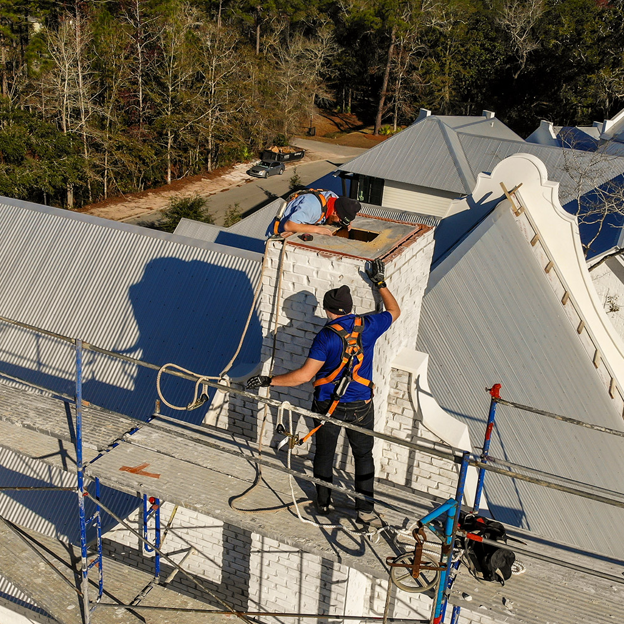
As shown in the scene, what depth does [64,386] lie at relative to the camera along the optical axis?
38.4 ft

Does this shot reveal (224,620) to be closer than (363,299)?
No

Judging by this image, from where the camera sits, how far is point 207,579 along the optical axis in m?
8.80

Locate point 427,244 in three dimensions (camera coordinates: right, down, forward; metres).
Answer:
(1.36, -0.79, 7.90)

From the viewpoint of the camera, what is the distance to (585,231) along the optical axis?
21.7 m

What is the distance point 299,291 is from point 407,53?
186 ft

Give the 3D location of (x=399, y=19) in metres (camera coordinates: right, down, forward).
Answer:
(7.45, -24.96, 57.63)

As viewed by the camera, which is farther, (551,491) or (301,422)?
(551,491)

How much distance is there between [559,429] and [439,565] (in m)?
6.91

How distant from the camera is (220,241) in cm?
1809

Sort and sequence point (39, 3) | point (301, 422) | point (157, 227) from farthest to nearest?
point (39, 3)
point (157, 227)
point (301, 422)

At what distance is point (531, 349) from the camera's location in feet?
41.8

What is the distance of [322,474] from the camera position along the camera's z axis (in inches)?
256

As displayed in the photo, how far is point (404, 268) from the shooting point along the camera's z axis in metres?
7.21

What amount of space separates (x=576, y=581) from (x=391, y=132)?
56.2 metres

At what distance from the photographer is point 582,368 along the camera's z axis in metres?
13.7

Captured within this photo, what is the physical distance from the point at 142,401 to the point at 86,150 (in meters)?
28.7

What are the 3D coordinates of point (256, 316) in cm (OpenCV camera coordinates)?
(-103, 9, 1246)

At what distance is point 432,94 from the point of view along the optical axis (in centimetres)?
5895

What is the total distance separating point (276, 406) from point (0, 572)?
399cm

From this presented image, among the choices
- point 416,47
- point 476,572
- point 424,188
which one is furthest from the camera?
point 416,47

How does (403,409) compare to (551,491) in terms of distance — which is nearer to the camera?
(403,409)

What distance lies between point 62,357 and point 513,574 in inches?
348
